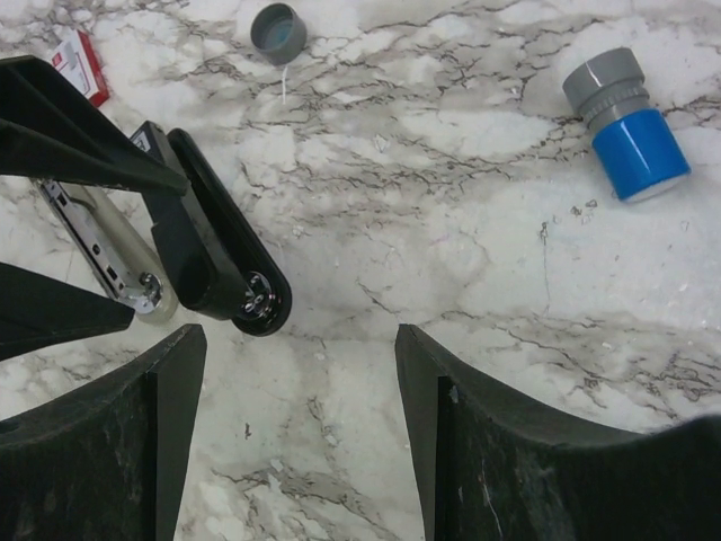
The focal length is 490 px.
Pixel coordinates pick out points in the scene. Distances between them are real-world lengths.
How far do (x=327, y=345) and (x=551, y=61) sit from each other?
0.609ft

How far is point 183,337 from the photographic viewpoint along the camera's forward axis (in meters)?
0.127

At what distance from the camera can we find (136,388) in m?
0.091

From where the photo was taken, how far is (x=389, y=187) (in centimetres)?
27.1

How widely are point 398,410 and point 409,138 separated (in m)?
0.146

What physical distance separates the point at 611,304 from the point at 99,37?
0.407m

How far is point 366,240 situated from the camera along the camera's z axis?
27.2cm

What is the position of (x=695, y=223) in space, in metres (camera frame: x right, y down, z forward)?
(0.143, -0.020, 0.220)

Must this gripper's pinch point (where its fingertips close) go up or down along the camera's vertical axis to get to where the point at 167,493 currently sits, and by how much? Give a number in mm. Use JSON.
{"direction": "down", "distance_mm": 31}

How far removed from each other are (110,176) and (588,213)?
0.208m

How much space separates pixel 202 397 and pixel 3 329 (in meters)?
0.128

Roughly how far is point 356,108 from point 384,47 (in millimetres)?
38

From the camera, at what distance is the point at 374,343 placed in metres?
0.263

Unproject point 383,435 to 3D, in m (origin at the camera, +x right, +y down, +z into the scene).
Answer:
(0.012, 0.086, 0.255)

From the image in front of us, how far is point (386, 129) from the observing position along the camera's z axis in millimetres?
277

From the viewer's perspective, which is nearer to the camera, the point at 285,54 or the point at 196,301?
the point at 196,301

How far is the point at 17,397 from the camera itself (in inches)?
14.13

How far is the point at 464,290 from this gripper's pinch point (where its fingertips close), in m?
0.124

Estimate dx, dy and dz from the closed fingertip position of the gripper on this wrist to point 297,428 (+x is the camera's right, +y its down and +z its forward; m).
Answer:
(-0.018, 0.069, 0.124)

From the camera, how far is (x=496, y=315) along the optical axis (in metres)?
0.244

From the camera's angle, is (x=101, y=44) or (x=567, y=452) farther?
(x=101, y=44)

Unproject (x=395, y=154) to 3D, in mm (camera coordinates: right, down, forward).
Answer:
(19, -64, 272)

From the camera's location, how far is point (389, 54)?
28.2 centimetres

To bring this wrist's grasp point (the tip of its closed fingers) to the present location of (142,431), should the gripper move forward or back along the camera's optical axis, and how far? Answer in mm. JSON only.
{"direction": "back", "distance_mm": 56}

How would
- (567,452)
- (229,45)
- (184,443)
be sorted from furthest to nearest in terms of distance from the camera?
(229,45) > (184,443) > (567,452)

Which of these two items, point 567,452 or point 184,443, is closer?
point 567,452

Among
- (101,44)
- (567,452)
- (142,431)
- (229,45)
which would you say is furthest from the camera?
(101,44)
